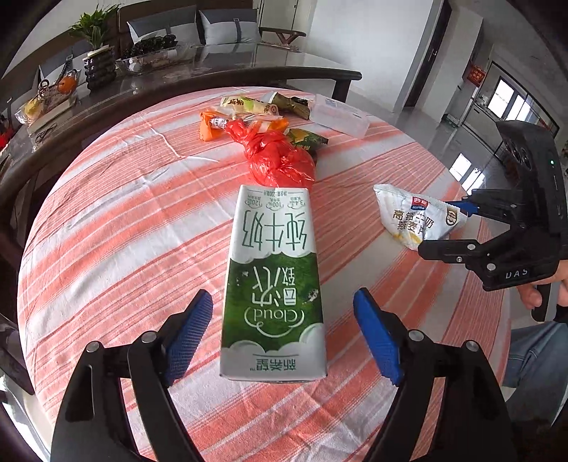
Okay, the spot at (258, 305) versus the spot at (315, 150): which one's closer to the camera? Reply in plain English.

Of the spot at (258, 305) and the spot at (315, 150), nearest the camera position is the spot at (258, 305).

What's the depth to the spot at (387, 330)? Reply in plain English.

From where the picture was taken, the spot at (387, 330) is about 3 in away.

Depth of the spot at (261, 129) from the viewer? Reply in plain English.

The spot at (261, 129) lies at roughly 9 in from the camera.

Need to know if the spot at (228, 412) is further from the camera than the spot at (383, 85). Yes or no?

No

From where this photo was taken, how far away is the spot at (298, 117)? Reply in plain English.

In camera coordinates, the spot at (298, 117) has a depth of 12 in.

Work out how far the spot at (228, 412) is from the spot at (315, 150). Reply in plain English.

The direct distance between the spot at (228, 412) and the spot at (315, 150) works out to 10 in.

